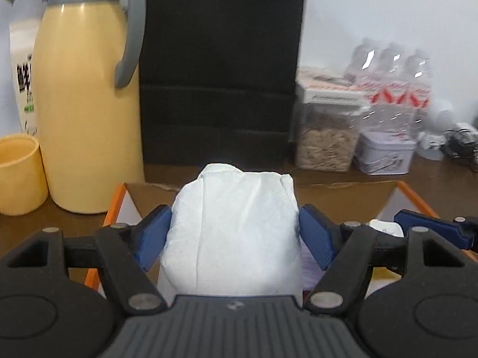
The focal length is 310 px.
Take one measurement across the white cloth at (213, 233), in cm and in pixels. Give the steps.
Actual span ≈ 5.9 cm
Endpoints: (168, 233), (298, 233)
Span in the image = 298 - 168 = 130 px
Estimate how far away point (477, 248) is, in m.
0.132
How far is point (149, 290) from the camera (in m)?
0.063
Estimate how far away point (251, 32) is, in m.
0.434
